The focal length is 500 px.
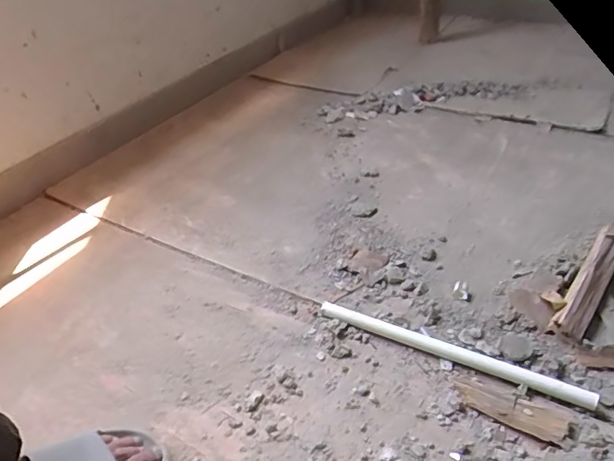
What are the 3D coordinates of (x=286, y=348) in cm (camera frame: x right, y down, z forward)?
(-3.0, 16.8, 71.7)

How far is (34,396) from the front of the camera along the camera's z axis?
2.211 feet

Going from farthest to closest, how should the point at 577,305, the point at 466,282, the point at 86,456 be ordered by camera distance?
the point at 466,282 → the point at 577,305 → the point at 86,456

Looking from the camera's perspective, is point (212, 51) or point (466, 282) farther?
point (212, 51)

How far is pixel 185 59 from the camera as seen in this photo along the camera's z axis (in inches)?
51.42

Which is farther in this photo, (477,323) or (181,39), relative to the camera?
(181,39)

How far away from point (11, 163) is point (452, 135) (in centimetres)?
91.0

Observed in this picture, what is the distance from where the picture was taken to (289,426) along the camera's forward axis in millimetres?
619

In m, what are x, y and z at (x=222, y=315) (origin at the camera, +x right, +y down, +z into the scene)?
(-0.130, 0.131, 0.772)

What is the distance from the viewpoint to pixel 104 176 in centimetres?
107.1

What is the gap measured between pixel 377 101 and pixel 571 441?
2.970 feet

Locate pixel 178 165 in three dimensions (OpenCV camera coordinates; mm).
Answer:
(-293, -149, 1139)

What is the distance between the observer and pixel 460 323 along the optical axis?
72.0cm

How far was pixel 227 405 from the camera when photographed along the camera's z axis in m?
0.653

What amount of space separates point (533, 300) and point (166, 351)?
52.5cm

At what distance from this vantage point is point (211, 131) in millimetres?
1258

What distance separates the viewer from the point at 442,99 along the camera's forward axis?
1227 mm

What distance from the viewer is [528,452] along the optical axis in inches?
22.45

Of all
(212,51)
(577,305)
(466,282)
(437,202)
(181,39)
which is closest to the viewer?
(577,305)

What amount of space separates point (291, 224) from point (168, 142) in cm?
46.5

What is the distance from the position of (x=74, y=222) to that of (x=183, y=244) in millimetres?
257

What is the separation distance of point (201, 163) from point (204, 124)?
18.0 cm

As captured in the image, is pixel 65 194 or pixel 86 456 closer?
pixel 86 456
